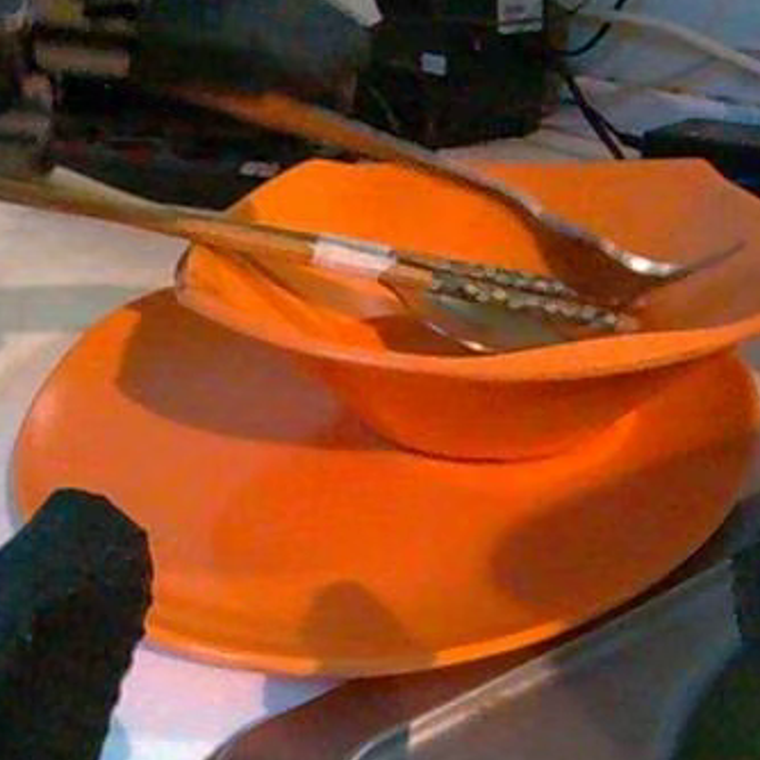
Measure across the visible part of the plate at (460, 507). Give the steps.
Real size ≈ 19.3 cm
Edge pixels: (14, 459), (708, 535)
Size in pixels = √((708 − 14)² + (535 − 459)²) = 698 px
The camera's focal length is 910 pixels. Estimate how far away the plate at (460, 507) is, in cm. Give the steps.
Distance from the camera = focal length × real size / size in pixels = 910 × 19.3 / 698 = 25.2 cm
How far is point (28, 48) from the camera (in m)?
0.196
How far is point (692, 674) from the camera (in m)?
0.208
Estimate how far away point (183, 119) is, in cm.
22.6
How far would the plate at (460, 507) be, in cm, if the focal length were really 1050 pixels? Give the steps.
Distance from the camera = focal length × real size / size in pixels = 1050 × 19.3 / 698 = 29.0 cm
